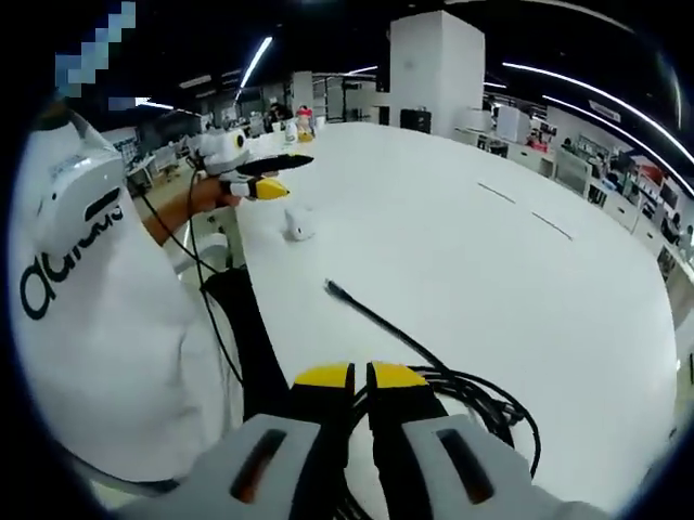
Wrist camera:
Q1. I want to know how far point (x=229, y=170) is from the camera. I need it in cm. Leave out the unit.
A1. 31.0

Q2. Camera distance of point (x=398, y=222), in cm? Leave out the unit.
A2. 36.7

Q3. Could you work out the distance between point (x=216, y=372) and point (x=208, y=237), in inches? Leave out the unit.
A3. 14.3

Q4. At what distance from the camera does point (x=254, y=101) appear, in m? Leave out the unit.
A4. 4.714

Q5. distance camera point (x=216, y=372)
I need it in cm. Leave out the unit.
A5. 24.1

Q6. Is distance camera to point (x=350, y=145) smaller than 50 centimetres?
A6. no

